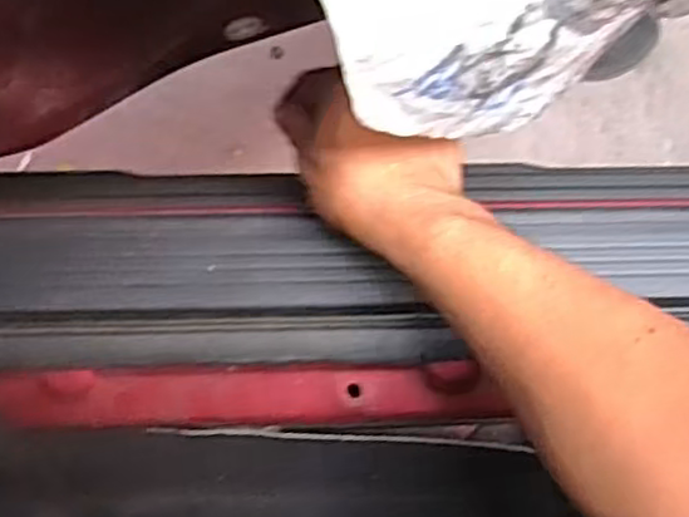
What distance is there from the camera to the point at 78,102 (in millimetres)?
448

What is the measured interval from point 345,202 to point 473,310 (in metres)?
0.095

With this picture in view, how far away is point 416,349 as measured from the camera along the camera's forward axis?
1.440 ft

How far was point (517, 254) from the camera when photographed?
34.6cm

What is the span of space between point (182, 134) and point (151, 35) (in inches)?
19.60

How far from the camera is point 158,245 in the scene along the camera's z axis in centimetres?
48.7

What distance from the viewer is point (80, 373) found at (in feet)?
1.559

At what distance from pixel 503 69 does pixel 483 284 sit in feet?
0.289

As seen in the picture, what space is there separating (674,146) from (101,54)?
0.648 metres

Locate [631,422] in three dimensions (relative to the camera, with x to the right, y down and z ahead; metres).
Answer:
(0.101, 0.057, 0.280)

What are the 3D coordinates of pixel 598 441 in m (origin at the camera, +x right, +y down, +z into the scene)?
(0.092, 0.066, 0.290)

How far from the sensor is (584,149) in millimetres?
879

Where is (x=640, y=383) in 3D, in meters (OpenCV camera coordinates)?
(0.105, 0.044, 0.283)

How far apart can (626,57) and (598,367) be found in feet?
2.195

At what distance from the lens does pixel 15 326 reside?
0.466 m

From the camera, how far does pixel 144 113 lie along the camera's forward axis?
0.924 m

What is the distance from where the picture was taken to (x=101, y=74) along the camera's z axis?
0.444 m
